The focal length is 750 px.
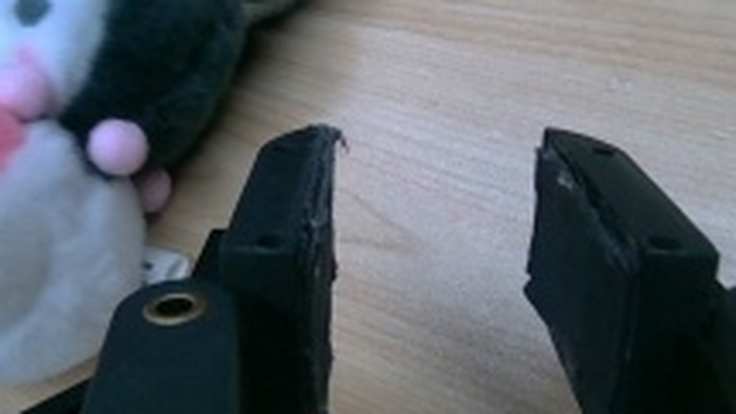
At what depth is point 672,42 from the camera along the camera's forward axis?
149mm

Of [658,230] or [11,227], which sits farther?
[11,227]

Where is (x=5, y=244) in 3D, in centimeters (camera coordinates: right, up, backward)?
(-5.3, -0.5, -10.9)

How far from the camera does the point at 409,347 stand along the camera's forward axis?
133 millimetres

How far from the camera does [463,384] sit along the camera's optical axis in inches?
4.99

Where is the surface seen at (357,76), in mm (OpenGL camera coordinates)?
(-2, 29, -166)

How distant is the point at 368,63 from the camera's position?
168 mm

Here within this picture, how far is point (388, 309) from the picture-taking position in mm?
137

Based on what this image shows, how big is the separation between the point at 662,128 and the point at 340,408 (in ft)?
0.26

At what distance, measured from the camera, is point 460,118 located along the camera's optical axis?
0.15m

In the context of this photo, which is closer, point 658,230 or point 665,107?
point 658,230

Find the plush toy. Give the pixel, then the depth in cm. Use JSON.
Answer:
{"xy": [25, 128], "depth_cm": 12.6}

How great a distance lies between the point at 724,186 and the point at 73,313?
11.3 cm

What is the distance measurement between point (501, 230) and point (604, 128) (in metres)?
0.03

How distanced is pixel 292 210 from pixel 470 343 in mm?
60

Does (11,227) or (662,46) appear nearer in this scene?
(11,227)

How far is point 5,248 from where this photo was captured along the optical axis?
10.9 centimetres

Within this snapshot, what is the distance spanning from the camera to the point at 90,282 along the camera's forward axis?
0.12m
